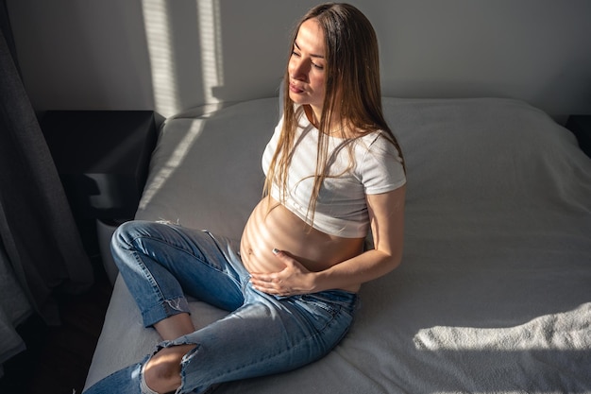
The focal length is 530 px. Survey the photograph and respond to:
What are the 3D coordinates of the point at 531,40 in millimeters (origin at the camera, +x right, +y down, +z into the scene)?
(819, -545, 1843)

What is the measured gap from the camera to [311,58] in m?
1.00

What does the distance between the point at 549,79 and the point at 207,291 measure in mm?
1493

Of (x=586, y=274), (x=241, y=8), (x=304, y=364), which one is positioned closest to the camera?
(x=304, y=364)

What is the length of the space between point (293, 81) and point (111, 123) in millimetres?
962

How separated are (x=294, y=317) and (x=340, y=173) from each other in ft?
1.01

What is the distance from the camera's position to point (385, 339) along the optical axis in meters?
1.15

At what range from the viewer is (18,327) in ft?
5.08

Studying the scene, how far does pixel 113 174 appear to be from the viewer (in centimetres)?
152

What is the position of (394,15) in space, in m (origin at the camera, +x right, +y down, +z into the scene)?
(0.33, -0.60, 1.75)

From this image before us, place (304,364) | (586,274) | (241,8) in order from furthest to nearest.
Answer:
(241,8) → (586,274) → (304,364)

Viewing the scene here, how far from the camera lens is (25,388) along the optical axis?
1.41 metres

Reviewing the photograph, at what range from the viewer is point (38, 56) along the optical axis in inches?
67.2

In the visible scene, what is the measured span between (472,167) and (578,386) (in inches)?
29.8

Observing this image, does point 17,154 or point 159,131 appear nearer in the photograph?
point 17,154

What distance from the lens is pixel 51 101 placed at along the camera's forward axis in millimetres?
1806

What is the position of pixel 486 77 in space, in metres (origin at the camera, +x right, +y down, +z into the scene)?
(0.69, -0.43, 1.91)

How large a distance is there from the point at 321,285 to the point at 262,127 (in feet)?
2.59

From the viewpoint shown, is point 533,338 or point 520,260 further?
point 520,260

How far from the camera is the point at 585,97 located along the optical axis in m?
2.01

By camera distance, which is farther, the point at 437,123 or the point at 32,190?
the point at 437,123

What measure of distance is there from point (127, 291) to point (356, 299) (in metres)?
0.53

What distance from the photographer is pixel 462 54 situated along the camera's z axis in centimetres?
186
